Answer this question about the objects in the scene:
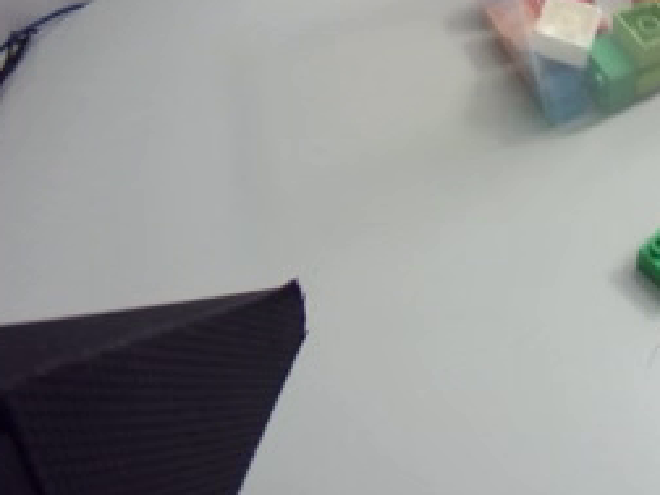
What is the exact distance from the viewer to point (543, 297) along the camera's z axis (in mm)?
280

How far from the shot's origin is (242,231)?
0.378 m

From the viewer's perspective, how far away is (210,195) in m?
0.405

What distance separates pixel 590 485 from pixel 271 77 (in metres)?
0.355

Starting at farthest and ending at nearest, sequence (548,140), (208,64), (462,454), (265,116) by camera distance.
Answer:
1. (208,64)
2. (265,116)
3. (548,140)
4. (462,454)

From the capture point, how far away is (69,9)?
674mm

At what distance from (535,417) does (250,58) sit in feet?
1.156

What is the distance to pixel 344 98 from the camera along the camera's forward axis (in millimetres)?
402

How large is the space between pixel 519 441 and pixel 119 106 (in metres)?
0.432

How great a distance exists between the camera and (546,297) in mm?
279

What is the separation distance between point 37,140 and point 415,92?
0.390m

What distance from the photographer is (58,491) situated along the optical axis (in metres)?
0.055

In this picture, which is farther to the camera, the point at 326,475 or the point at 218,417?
the point at 326,475

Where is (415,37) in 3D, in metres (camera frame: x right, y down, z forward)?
(0.058, -0.151, 0.406)

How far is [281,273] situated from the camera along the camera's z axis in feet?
1.146

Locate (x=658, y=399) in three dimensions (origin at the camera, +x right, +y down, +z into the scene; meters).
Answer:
(0.143, 0.075, 0.234)

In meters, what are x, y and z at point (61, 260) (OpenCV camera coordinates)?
(-0.213, 0.018, 0.437)

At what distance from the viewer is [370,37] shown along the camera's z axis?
16.72 inches

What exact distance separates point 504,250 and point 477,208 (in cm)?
3.1

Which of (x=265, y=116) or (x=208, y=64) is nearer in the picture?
(x=265, y=116)

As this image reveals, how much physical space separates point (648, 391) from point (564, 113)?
0.160 metres

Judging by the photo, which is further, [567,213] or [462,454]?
[567,213]

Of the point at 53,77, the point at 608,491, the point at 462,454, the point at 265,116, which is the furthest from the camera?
the point at 53,77
